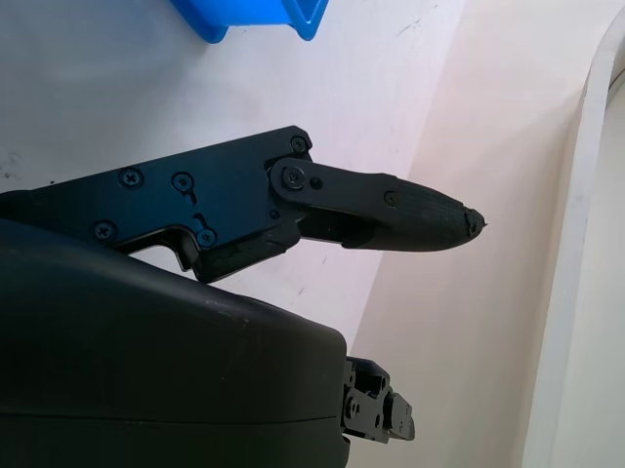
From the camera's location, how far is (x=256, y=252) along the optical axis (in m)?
0.079

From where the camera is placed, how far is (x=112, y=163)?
18.7 cm

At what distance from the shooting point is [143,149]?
19.7 cm

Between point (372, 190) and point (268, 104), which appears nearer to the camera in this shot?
point (372, 190)

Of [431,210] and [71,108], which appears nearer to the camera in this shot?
[431,210]

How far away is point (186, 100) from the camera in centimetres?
21.2

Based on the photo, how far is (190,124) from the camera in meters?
0.217

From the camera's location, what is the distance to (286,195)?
81mm

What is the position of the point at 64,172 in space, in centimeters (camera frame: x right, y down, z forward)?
(-11.5, -2.8, 17.1)

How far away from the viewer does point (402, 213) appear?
93 millimetres

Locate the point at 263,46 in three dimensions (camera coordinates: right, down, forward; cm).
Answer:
(-3.8, -12.4, 25.0)

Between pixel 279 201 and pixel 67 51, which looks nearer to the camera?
pixel 279 201

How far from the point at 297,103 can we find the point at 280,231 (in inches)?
8.78

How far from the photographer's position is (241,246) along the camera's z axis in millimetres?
78

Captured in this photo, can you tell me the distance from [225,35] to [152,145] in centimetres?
8.1

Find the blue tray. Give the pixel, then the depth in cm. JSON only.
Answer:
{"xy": [255, 15], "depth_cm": 19.2}

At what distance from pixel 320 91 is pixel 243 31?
0.271ft

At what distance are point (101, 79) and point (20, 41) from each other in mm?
30
